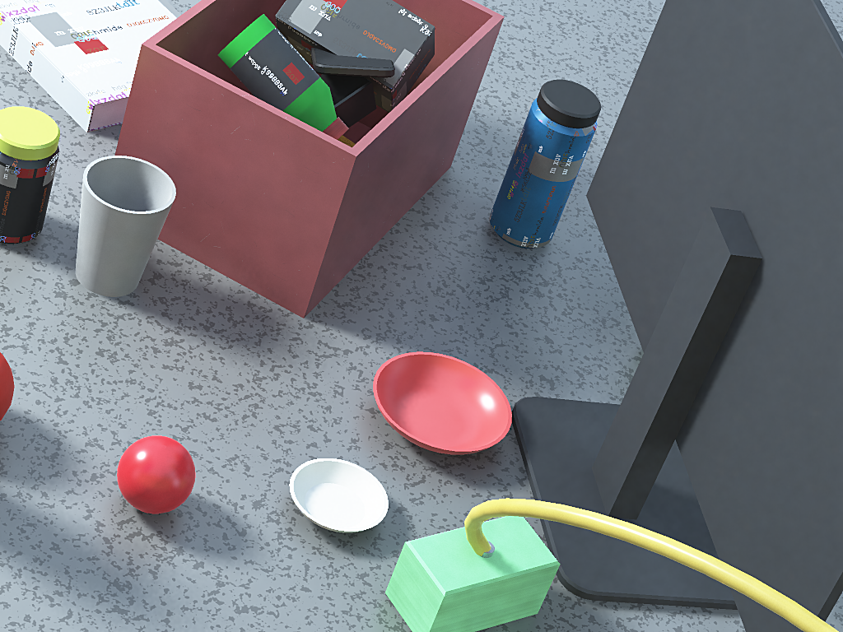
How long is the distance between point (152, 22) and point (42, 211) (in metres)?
0.329

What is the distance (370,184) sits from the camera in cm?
182.5

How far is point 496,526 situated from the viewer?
5.328ft

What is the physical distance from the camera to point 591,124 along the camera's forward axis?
1.928 meters

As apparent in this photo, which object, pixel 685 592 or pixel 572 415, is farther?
pixel 572 415

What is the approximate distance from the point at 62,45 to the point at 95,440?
48.0 centimetres

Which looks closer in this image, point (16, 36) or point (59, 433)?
point (59, 433)

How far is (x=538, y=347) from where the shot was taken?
1899 millimetres

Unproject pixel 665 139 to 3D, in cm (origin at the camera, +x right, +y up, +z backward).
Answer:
(19.6, 14.1, -177.2)

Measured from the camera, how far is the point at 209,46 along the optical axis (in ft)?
6.225

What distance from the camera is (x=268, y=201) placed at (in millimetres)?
1796

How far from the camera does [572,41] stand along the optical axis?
2.316 m

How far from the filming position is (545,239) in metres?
2.001

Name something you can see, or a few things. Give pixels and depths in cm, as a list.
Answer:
- bowl [338,495]: 168.1 cm
- box [363,38]: 189.2 cm

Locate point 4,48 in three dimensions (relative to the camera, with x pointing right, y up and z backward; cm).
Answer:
(-38.0, 24.4, -201.5)

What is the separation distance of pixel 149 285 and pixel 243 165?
0.128m

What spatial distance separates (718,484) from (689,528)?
145 mm

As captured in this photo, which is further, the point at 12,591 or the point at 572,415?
the point at 572,415
